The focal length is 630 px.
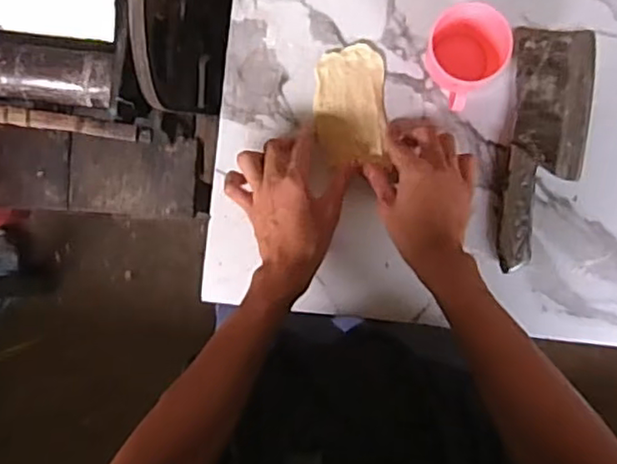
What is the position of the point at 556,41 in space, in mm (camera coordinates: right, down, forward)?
(254, -195, 648)

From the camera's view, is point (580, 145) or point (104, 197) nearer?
point (580, 145)

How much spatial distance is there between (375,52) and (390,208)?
173 mm

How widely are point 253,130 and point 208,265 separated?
0.15 meters

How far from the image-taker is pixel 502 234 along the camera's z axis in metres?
0.63

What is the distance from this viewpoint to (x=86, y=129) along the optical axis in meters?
0.65

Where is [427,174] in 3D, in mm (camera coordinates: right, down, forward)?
(108, -53, 576)

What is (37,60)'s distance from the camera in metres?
0.65

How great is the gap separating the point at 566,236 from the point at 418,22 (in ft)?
0.88

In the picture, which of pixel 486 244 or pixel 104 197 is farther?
pixel 104 197

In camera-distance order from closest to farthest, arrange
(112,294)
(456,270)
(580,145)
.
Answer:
(456,270)
(580,145)
(112,294)

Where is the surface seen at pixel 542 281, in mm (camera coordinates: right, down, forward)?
(238, 50, 643)

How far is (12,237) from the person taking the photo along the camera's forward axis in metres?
1.44

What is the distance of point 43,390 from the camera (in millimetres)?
1516

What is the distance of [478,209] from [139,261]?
1.03 m

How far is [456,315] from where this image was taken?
1.737ft

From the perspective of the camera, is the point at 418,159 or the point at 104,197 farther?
the point at 104,197

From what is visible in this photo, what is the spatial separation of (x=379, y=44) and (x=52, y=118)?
35.0 cm

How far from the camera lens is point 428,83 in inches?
25.77

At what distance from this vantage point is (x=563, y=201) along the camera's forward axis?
647 millimetres

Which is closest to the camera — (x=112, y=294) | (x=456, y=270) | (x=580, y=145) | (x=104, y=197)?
(x=456, y=270)

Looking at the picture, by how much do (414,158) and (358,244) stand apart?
11.8cm

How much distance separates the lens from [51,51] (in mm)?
656
